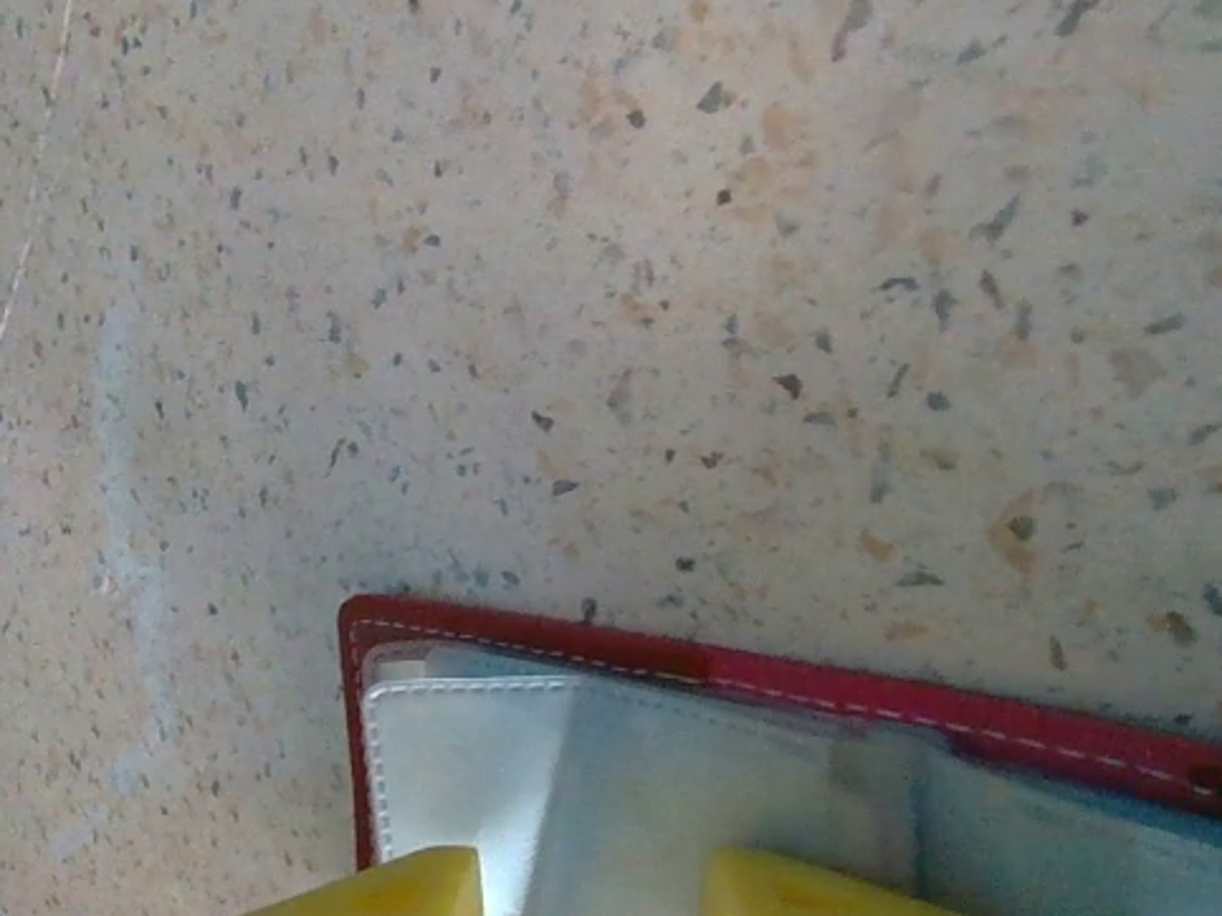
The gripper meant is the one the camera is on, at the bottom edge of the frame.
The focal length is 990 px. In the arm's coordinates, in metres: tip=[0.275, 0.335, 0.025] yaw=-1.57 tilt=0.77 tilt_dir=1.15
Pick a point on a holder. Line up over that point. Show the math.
Holder: pixel (828, 689)
Where the gripper would land: (659, 853)
Error right in the image ≈ 0.015 m
Error up in the image ≈ 0.019 m
Image right, in the arm's axes = (cos(yaw), sin(yaw)) = (cos(-1.57), sin(-1.57)) = (0.001, -1.000)
Image up, in the arm's axes = (-sin(yaw), cos(yaw)) = (1.000, 0.001)
Move = error right × image right + error up × image up = 0.015 × (0.001, -1.000) + 0.019 × (1.000, 0.001) = (0.019, -0.015) m
Goal = tip + move = (0.275, 0.335) + (0.019, -0.015) = (0.294, 0.320) m
Distance to move = √(0.019² + (-0.015)²) = 0.024 m
Already lined up (within 0.02 m)? 0.024 ≥ 0.02, so no
